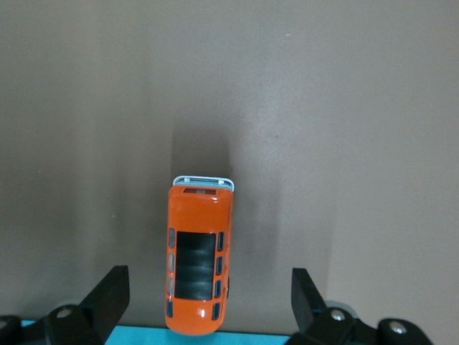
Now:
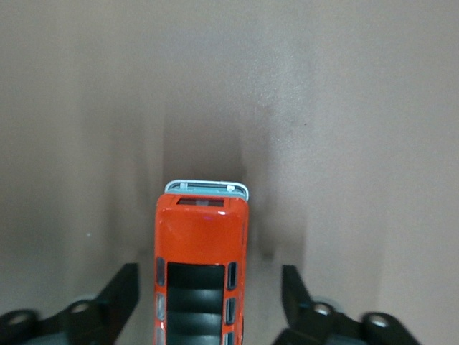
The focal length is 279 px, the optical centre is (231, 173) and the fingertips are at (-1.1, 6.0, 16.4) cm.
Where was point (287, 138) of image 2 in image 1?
[263, 146]
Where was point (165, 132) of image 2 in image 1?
[172, 140]
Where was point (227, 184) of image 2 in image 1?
[218, 179]
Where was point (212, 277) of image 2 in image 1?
[207, 241]
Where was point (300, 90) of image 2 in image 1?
[273, 111]
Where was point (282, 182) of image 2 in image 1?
[260, 178]
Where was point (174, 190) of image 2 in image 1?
[180, 183]
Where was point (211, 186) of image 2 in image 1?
[207, 180]
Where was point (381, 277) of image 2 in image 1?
[332, 250]
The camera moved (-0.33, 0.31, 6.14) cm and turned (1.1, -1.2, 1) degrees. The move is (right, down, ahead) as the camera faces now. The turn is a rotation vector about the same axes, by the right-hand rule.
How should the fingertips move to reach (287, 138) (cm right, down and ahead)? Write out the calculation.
In image 1: (263, 146)
Lens distortion: small
Corrected for the turn = (263, 146) rotated by (-1.1, 1.2, -1) degrees = (268, 151)
Disparity in x = 268 - 287 = -19 px
Pixels from centre = 268 - 231 = 37 px
Depth = (focal length * move right - pixels from centre * move ahead) / disparity = (279 * (-0.33) - 37 * 6.14) / (-19) = (-92.07 - 227.18) / (-19) = -319.25 / (-19) = 16.8 cm
Right of the camera = (x - centre x) * depth / focal length = (287 - 231) * 16.8 / 279 = 3.4 cm
Down from the camera = (y - centre y) * depth / focal length = (138 - 173) * 16.8 / 279 = -2.1 cm
Offset = (right, down, depth) - fingertips = (3.4, -2.1, 16.8) - (-1.1, 6.0, 16.4) = (4.5, -8.1, 0.4) cm
Between the fingers? no
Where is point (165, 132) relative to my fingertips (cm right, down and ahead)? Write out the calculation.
In image 1: (172, 140)
Lens distortion: small
Corrected for the turn = (172, 140) rotated by (-1.1, 1.2, -1) degrees = (178, 147)
Disparity in y = 147 - 132 = 15 px
Pixels from centre = 147 - 173 = -26 px
Depth = (focal length * move down - pixels from centre * move ahead) / disparity = (279 * 0.31 - (-26) * 6.14) / 15 = (86.49 - (-159.64)) / 15 = 246.13 / 15 = 16.4 cm
Right of the camera = (x - centre x) * depth / focal length = (165 - 231) * 16.4 / 279 = -3.9 cm
Down from the camera = (y - centre y) * depth / focal length = (132 - 173) * 16.4 / 279 = -2.4 cm
Offset = (right, down, depth) - fingertips = (-3.9, -2.4, 16.4) - (-1.1, 6.0, 16.4) = (-2.8, -8.4, 0.0) cm
Between the fingers? no
